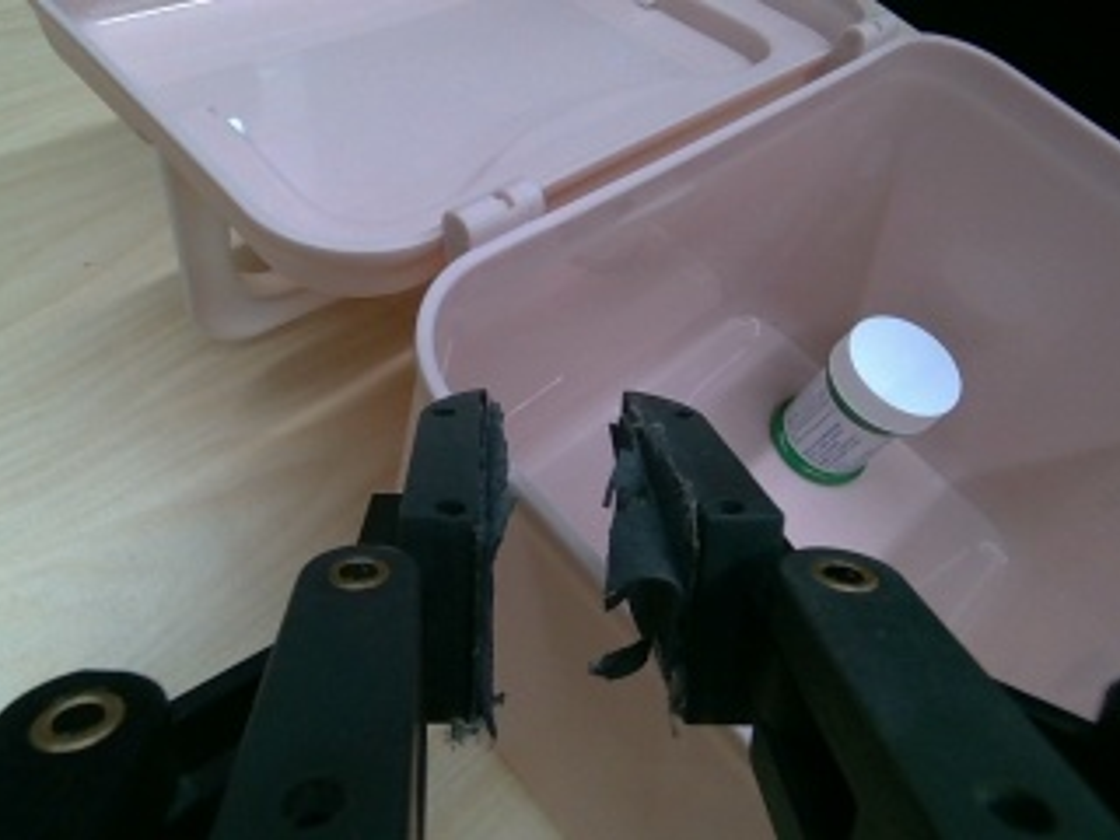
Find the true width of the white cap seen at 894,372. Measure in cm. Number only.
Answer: 3.8
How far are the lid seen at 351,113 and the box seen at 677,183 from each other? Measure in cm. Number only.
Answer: 9.3
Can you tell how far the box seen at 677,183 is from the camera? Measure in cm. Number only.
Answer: 17.6
